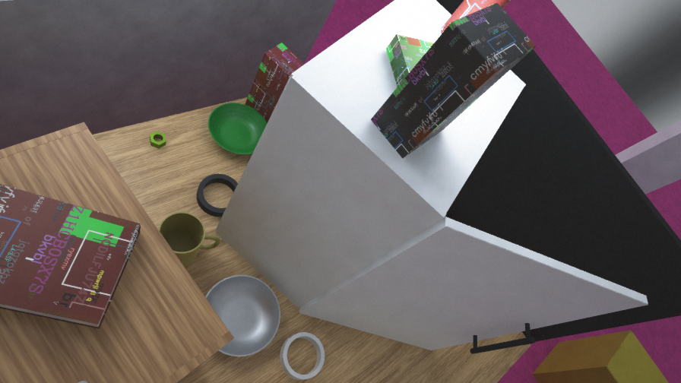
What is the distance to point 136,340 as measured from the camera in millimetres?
505

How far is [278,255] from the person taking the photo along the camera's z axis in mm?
833

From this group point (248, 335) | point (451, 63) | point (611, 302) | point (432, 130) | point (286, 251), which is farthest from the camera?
point (248, 335)

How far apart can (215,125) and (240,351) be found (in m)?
0.539

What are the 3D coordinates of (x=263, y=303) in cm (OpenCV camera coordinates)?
(-16.6, 24.2, 90.4)

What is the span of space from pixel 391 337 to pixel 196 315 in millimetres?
567

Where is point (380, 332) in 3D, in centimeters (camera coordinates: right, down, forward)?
(9.2, 32.5, 96.7)

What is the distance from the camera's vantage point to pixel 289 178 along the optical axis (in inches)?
25.39

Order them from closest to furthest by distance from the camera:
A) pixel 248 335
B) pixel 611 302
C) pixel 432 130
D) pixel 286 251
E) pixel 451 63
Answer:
pixel 451 63, pixel 432 130, pixel 611 302, pixel 286 251, pixel 248 335

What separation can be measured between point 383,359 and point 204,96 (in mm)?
980

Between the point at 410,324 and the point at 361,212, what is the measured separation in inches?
15.31

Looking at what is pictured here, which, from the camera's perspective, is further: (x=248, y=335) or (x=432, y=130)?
(x=248, y=335)

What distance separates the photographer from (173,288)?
0.547m

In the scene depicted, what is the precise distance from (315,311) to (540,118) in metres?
0.680

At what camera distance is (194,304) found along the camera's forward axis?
0.549 metres

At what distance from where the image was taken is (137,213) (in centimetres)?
57.0

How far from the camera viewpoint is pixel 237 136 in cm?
106.8

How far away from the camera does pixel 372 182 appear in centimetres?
54.4

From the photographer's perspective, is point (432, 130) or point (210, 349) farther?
point (210, 349)

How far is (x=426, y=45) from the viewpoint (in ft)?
1.976

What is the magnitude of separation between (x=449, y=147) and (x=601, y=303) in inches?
13.29

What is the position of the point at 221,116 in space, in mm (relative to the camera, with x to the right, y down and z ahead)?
(-301, -189, 1062)
